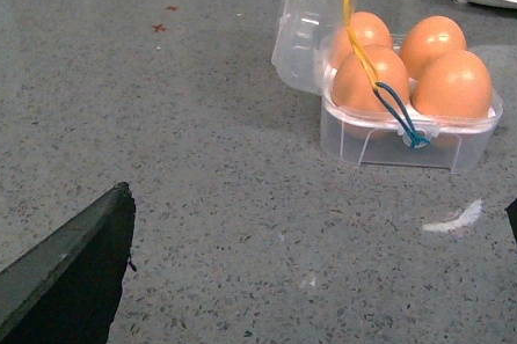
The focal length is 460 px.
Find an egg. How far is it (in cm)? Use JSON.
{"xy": [456, 85], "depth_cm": 24.4}
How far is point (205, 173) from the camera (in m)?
0.251
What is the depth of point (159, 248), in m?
0.208
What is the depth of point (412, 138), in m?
0.239
